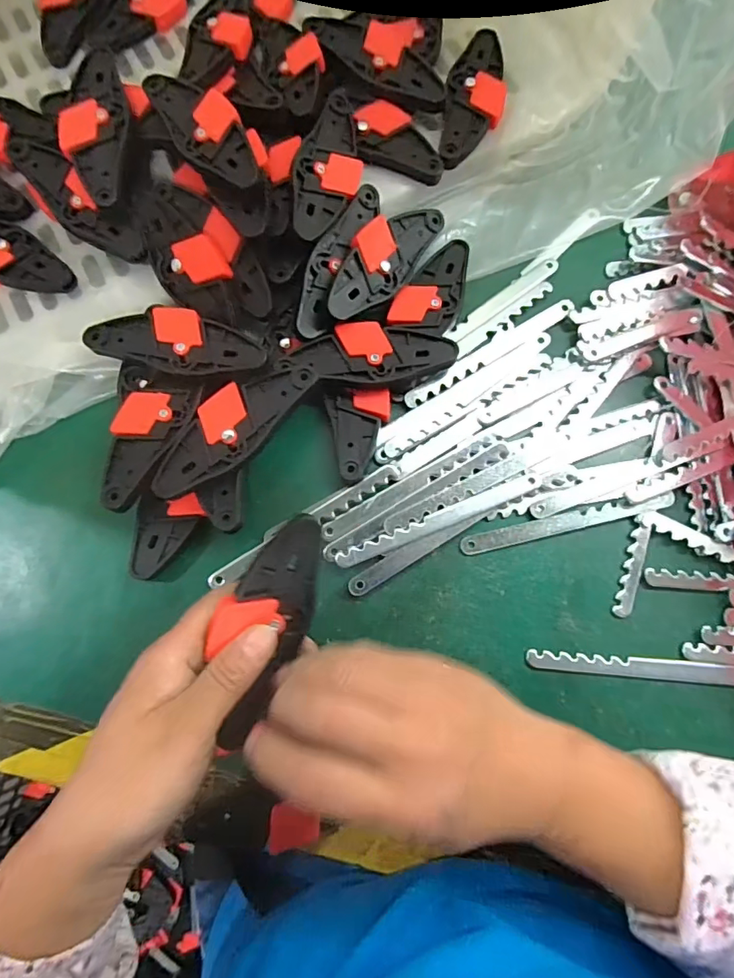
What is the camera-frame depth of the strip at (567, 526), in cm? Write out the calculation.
Edge pixels: (459, 548), (674, 498)
True span across the view ≈ 15.2 cm
Span in the image = sqrt((674 - 459)^2 + (548 - 498)^2) = 221 px
Focal length ≈ 510 px
Depth = focal length * true span / span in the image = 510 * 15.2 / 221 = 35.1 cm
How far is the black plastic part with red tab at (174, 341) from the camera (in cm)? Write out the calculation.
Edge pixels: (88, 328), (261, 368)
True span across the view ≈ 12.0 cm
Span in the image = sqrt((261 - 88)^2 + (368 - 328)^2) = 178 px
Depth = focal length * true span / span in the image = 510 * 12.0 / 178 = 34.4 cm
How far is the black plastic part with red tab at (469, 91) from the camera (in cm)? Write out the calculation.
Edge pixels: (480, 29), (465, 159)
True span across the view ≈ 10.3 cm
Span in the image = sqrt((480 - 465)^2 + (159 - 29)^2) = 131 px
Depth = focal length * true span / span in the image = 510 * 10.3 / 131 = 40.1 cm
